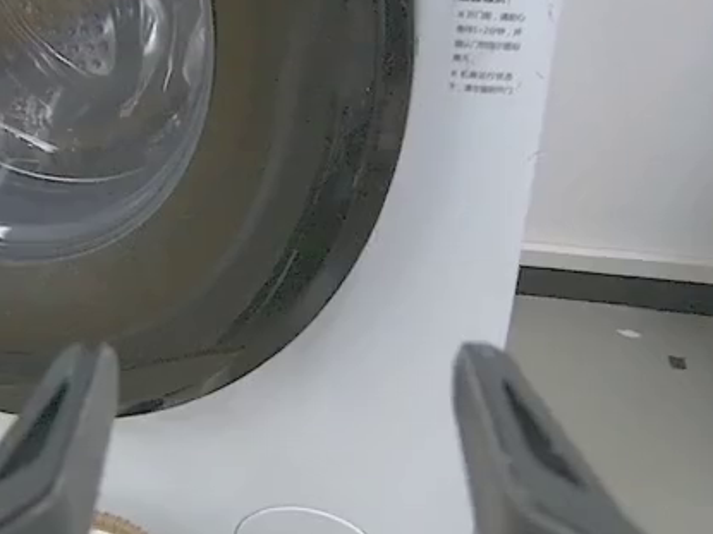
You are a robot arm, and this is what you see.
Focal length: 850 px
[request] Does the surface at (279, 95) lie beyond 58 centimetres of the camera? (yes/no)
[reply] No
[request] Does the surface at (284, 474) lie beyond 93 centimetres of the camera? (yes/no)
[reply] No
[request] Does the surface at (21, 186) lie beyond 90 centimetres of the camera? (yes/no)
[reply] No
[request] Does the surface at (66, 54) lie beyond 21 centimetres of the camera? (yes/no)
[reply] Yes
